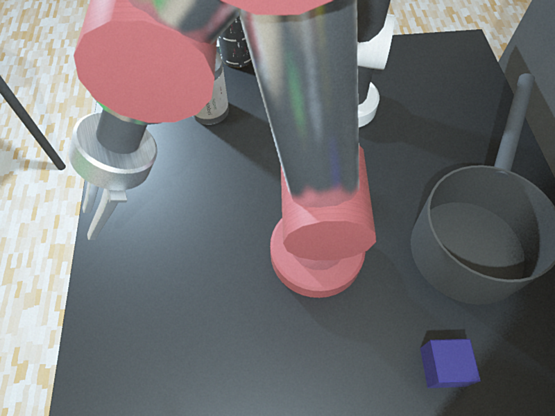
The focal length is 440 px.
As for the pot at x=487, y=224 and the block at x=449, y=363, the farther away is the pot.
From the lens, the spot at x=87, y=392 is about 55.2cm away.
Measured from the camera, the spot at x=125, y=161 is 43.4cm away.
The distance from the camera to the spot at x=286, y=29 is 26.2cm.
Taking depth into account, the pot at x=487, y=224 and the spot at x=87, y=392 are 60.5cm apart.
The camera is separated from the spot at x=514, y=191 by 61.9cm.
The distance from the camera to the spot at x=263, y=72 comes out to 30.7cm.
